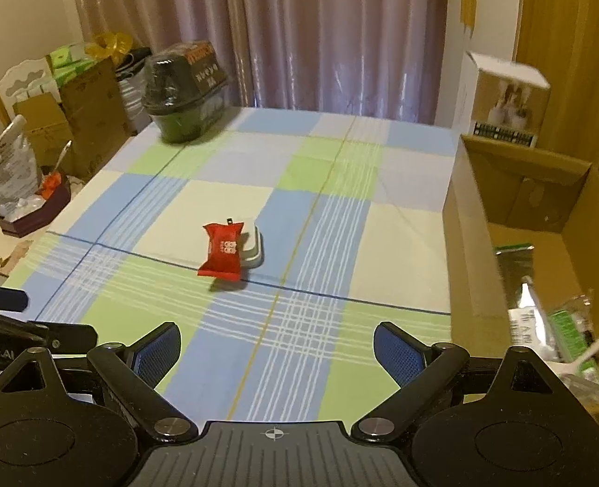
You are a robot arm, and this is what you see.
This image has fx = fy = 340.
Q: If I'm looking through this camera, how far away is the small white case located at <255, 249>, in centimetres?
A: Looks like 40.6 cm.
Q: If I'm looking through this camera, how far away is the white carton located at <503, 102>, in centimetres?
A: Looks like 44.9 cm.
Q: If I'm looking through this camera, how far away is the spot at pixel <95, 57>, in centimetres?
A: Looks like 113.7 cm.
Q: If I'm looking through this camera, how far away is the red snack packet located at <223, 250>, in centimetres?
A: Looks like 37.3 cm.
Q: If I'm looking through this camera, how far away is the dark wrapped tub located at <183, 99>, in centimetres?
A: Looks like 56.1 cm.
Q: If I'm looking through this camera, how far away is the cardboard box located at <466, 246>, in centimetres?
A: Looks like 32.1 cm.
